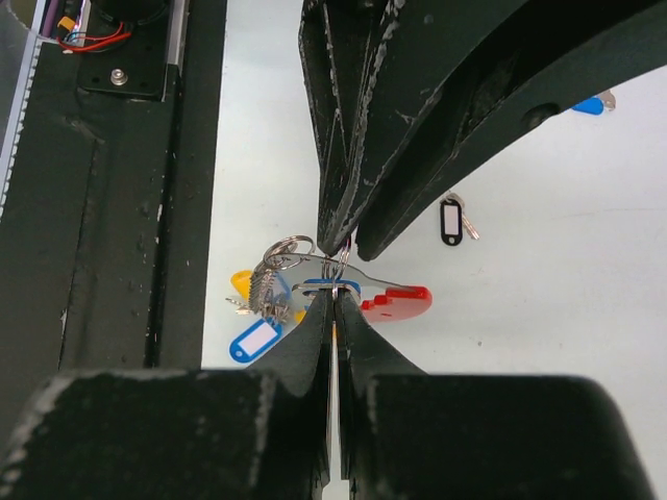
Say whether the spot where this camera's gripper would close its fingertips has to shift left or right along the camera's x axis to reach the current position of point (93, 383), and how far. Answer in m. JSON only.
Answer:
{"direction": "left", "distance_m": 0.019}

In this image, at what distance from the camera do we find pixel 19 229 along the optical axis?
12.62 inches

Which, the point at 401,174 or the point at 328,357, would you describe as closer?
the point at 328,357

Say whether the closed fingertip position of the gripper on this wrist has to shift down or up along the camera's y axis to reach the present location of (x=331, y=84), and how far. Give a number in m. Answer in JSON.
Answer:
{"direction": "up", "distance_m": 0.070}

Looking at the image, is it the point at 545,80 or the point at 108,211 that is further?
the point at 108,211

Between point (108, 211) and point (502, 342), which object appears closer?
point (108, 211)

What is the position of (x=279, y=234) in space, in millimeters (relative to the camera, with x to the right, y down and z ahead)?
(-53, -16, 367)

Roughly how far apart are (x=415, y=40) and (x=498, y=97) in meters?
0.03

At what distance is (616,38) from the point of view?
0.07 m

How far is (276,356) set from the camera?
0.09m

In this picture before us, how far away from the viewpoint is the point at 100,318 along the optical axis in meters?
0.32

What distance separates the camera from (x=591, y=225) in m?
0.44

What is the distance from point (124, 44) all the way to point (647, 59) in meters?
0.42

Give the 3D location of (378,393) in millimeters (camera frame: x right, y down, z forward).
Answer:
(3, 12, 34)

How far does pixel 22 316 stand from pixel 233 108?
0.815 feet

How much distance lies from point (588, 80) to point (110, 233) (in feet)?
1.14

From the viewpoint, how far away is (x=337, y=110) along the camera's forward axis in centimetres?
12.2

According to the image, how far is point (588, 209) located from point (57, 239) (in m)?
0.51

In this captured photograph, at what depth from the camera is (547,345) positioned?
38.9cm

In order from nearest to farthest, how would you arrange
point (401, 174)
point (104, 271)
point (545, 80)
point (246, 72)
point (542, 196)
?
point (545, 80) → point (401, 174) → point (104, 271) → point (246, 72) → point (542, 196)

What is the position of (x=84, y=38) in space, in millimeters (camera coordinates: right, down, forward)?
(-233, -198, 371)

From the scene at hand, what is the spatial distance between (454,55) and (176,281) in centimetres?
31.2

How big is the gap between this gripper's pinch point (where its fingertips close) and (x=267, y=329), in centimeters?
20.4

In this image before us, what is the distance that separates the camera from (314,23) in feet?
0.41

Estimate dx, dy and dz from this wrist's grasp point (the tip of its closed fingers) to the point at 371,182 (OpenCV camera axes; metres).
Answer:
(0.011, -0.037, -0.033)

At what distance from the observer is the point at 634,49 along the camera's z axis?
78 millimetres

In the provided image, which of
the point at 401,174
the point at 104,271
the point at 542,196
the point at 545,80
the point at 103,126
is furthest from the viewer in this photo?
the point at 542,196
